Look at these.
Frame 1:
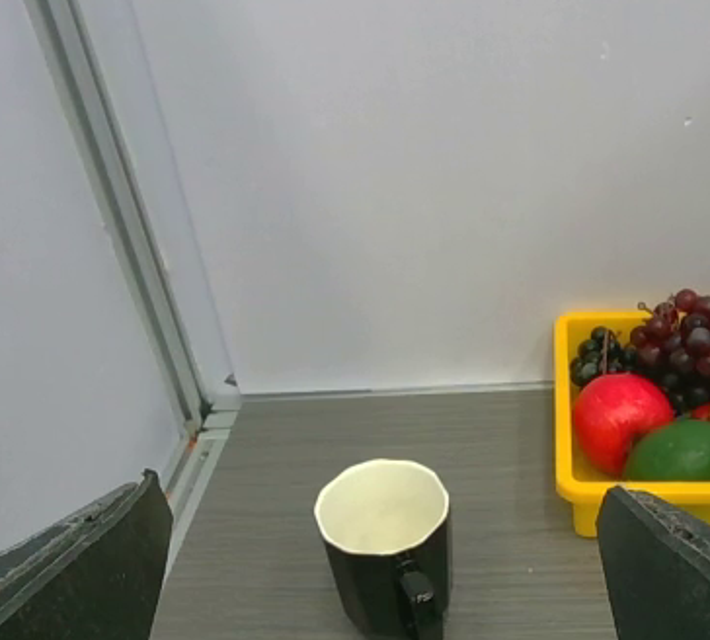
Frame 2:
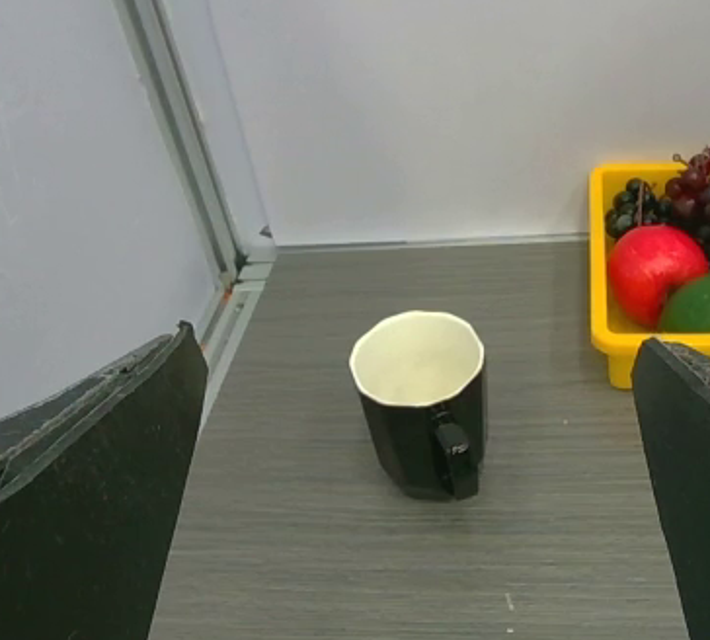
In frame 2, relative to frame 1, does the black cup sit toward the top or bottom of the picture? Top
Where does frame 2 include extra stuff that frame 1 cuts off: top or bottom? Bottom
